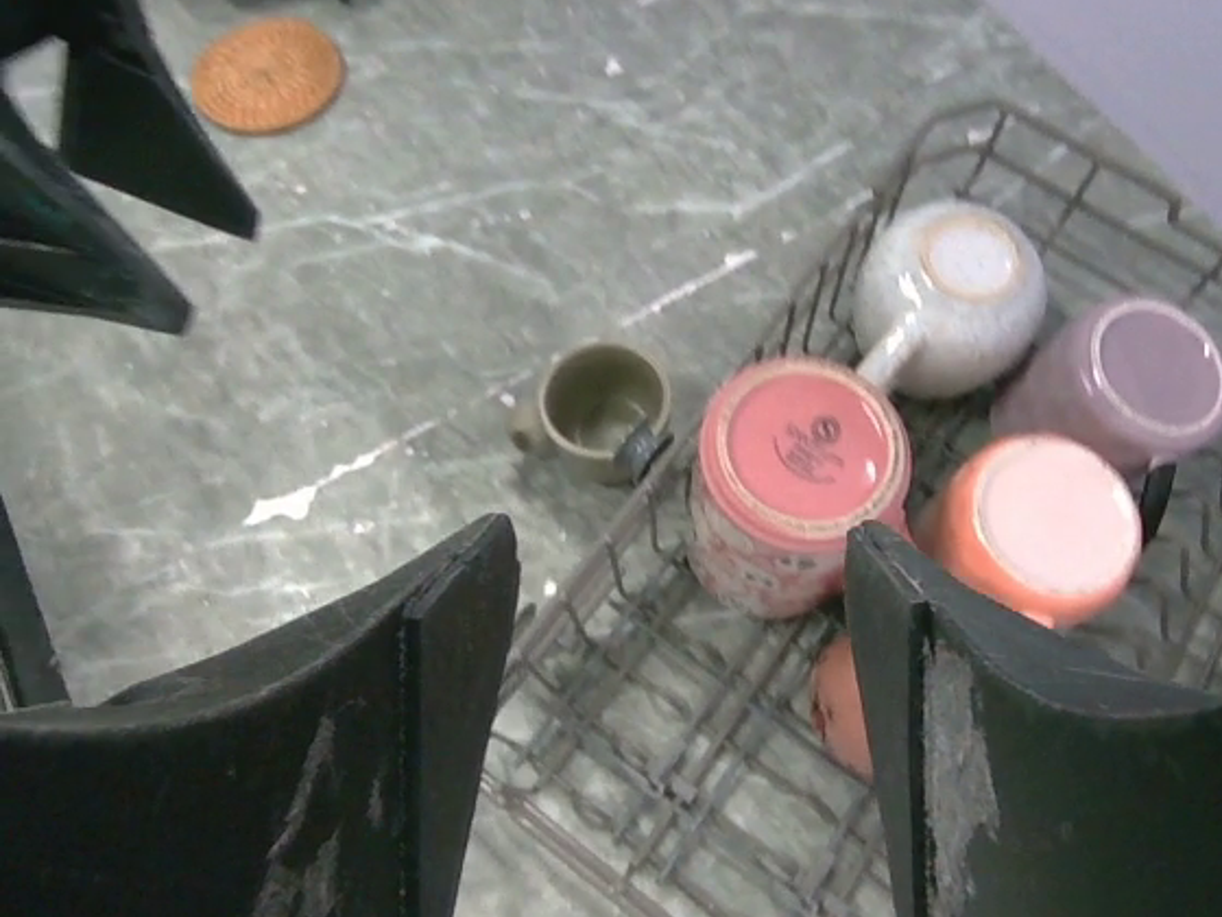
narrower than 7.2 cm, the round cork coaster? No
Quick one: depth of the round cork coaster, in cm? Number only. 56.9
